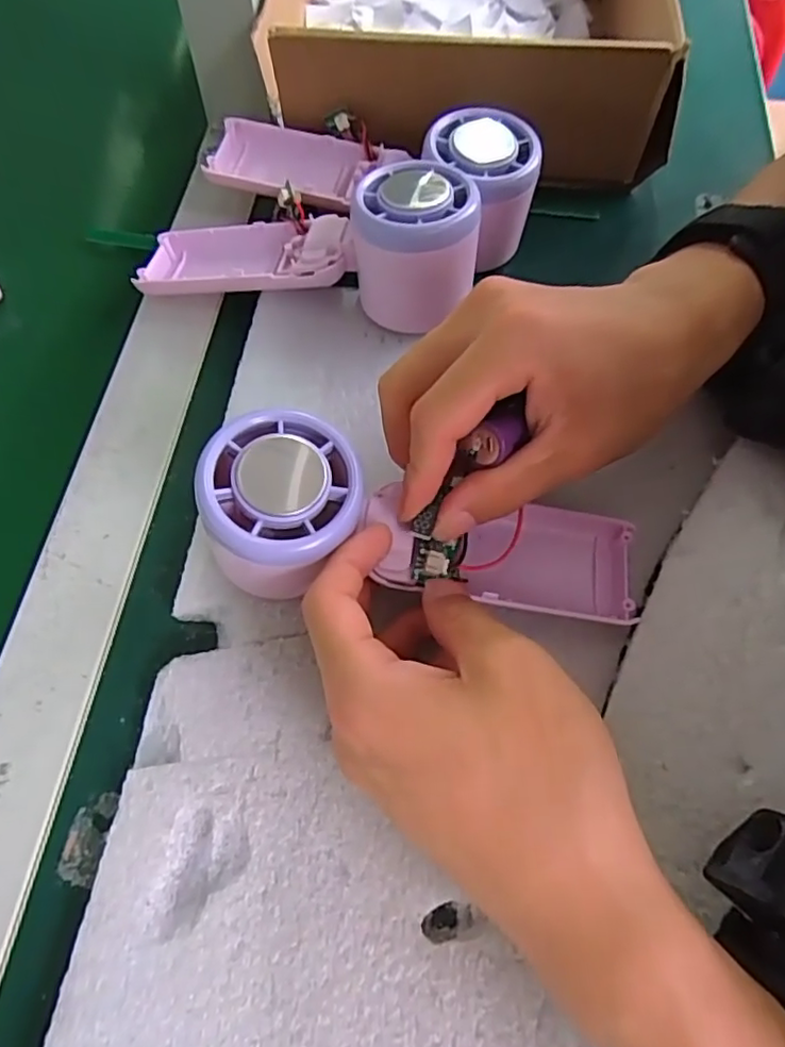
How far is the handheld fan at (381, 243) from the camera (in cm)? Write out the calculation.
Edge pixels: (160, 234), (473, 282)
Real size: about 15.3 cm
Apparent size = sqrt((473 - 160)^2 + (282 - 234)^2) = 317 px
Focal length: about 640 px
Distance from the camera = focal length * real size / apparent size = 640 * 15.3 / 317 = 30.9 cm
